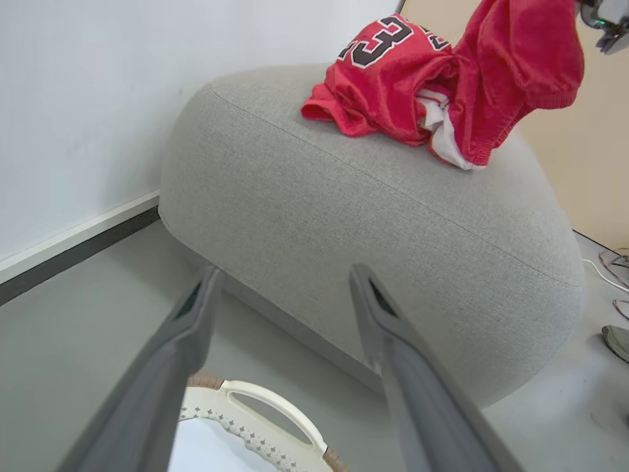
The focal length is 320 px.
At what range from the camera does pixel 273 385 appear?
0.47m

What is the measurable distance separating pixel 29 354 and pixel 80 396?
94 mm

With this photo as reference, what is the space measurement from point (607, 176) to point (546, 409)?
1.21 metres

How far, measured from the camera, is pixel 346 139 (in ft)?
1.25

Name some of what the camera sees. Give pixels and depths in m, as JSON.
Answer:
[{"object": "jersey", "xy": [374, 73], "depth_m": 0.367}, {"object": "seat", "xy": [382, 216], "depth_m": 0.358}]

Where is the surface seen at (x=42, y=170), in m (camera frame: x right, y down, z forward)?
(-0.344, -0.085, 0.364)

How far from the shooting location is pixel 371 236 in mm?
361

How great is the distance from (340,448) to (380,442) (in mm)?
69

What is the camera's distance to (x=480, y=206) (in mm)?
369

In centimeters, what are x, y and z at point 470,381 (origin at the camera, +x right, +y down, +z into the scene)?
(18.3, 17.2, 38.6)

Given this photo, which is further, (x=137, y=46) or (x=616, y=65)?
(x=616, y=65)

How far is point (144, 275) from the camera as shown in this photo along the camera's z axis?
524 mm

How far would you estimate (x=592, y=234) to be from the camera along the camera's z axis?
59.88 inches

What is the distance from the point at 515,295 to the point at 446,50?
0.28 meters

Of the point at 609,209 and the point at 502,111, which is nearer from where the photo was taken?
the point at 502,111

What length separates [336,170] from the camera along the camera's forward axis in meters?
0.37

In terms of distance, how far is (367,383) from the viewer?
1.556 feet
